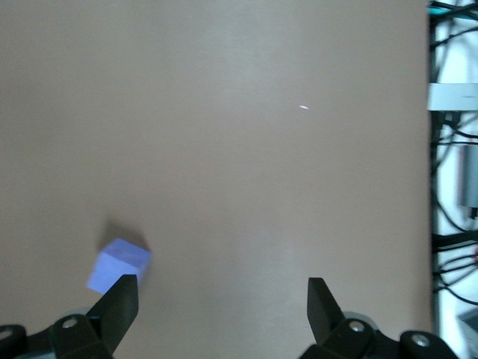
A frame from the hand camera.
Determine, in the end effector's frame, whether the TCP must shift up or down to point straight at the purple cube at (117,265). down
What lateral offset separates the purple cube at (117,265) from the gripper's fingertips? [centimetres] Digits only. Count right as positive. -16.5
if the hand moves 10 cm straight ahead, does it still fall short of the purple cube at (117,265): Yes
